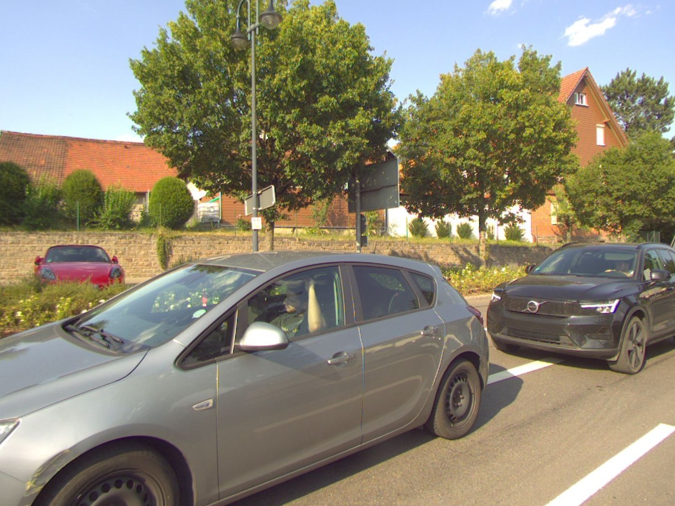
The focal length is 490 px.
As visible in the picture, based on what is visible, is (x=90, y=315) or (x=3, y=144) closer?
(x=90, y=315)

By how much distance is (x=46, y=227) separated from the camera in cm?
2030

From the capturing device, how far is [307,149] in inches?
468

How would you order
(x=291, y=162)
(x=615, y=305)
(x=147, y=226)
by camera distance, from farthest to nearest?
(x=147, y=226), (x=291, y=162), (x=615, y=305)

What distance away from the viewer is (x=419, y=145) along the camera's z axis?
18.3 m

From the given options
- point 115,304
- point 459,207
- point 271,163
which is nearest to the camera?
point 115,304

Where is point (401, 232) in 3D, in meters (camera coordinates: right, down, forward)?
(4.01, -1.26, 30.51)

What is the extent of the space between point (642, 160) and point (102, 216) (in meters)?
24.6

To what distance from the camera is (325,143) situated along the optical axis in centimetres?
1165

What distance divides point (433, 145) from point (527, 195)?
4.79m

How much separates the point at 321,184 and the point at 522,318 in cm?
781

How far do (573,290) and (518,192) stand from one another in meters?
14.6

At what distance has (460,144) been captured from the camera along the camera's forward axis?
16440mm

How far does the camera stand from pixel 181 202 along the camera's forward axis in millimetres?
22258

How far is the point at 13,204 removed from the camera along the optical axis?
64.2 ft

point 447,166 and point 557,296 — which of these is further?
point 447,166

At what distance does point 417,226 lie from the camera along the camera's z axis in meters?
30.1

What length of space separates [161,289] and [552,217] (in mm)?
36190

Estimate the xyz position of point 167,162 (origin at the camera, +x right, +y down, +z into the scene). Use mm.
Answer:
(-4804, -2461, 13513)

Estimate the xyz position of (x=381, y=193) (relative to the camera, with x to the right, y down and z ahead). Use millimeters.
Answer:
(1334, -1760, 14841)

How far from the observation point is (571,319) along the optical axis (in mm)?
5956

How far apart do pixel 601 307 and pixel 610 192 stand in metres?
20.6

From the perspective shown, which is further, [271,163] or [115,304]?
[271,163]
